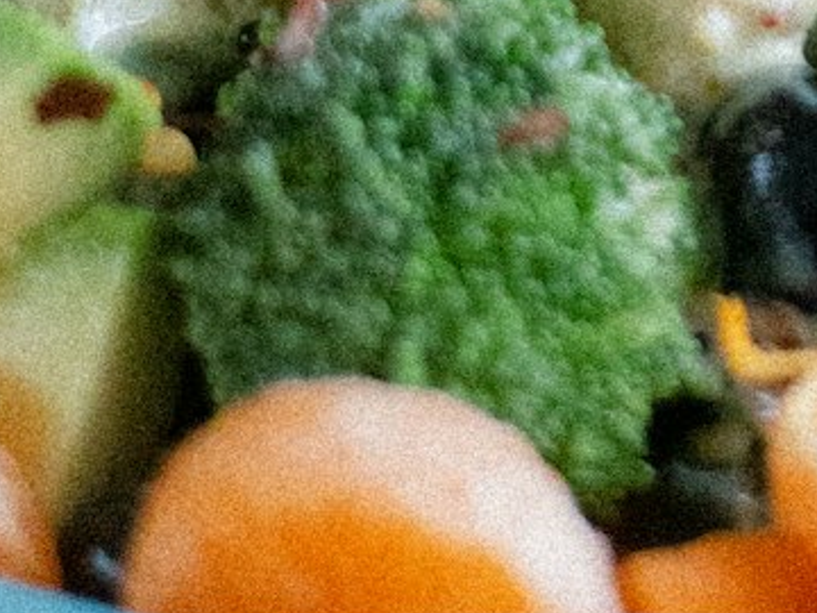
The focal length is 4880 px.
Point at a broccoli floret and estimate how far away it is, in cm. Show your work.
Position in the image: (450, 207)
Edge pixels: (253, 64), (702, 391)
Size in the image = sqrt((702 - 253)^2 + (391 - 64)^2) = 555 px
True size: about 3.7 cm
Depth = focal length * true size / size in the image = 4880 * 3.7 / 555 = 32.5 cm
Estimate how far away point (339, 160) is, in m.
0.33
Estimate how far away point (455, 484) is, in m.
0.31
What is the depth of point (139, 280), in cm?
32.6
